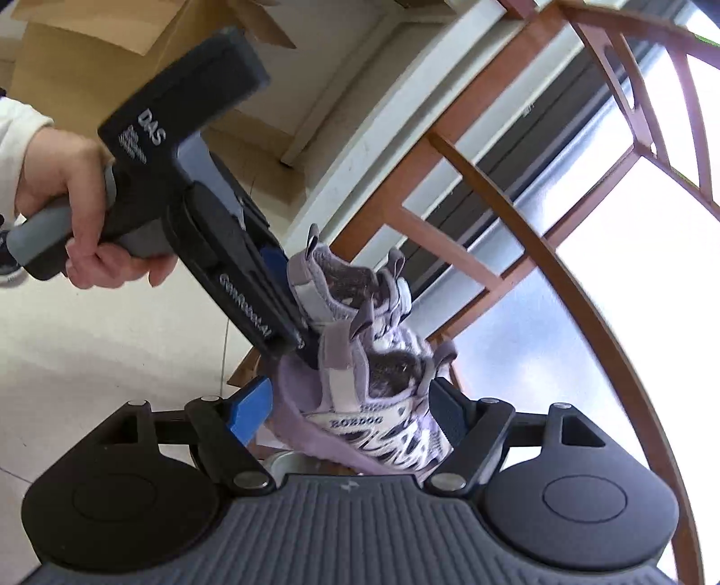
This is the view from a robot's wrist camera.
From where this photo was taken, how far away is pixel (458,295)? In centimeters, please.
53.1 centimeters
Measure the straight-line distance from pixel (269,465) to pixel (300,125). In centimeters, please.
112.4 centimeters
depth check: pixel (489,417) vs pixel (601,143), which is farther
pixel (601,143)
